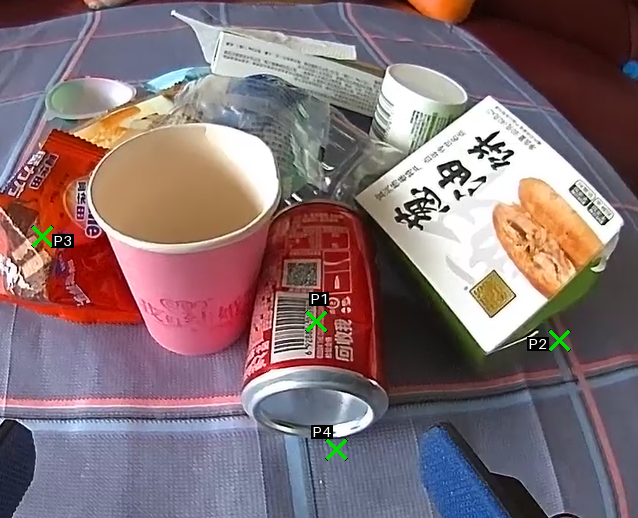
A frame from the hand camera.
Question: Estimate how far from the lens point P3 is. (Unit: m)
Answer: 0.177

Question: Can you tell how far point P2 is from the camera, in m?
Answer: 0.258

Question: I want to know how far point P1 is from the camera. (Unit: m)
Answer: 0.176

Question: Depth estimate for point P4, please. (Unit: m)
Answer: 0.194

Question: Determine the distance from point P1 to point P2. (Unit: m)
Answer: 0.170

